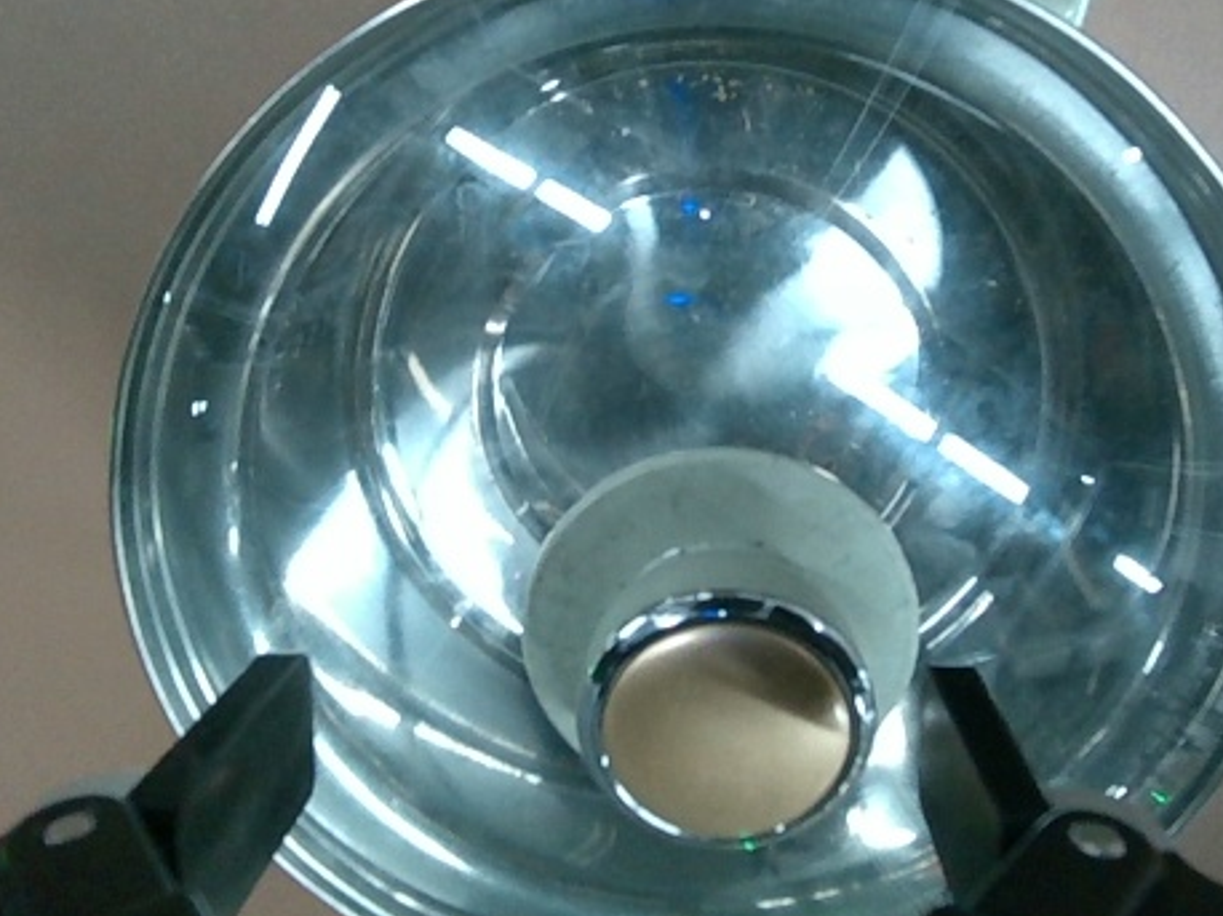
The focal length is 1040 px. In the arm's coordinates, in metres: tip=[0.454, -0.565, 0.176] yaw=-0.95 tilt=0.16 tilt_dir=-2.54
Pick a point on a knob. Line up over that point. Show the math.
Knob: at (727, 701)
Going straight down, the gripper lands at: (619, 717)
Offset right in the image ≈ 0.017 m
Offset up in the image ≈ 0.013 m
Image right, in the arm's axes = (cos(yaw), sin(yaw)) = (cos(-0.95), sin(-0.95)) = (0.582, -0.813)
Image up, in the arm's axes = (-sin(yaw), cos(yaw)) = (0.813, 0.582)
Move = offset right * image right + offset up * image up = 0.017 * (0.582, -0.813) + 0.013 * (0.813, 0.582) = (0.020, -0.006) m
Target = tip + move = (0.454, -0.565) + (0.020, -0.006) = (0.474, -0.571) m
Distance to move = sqrt(0.020^2 + (-0.006)^2) = 0.021 m
Lined up before moving (within 0.02 m)? 0.021 >= 0.02, so no
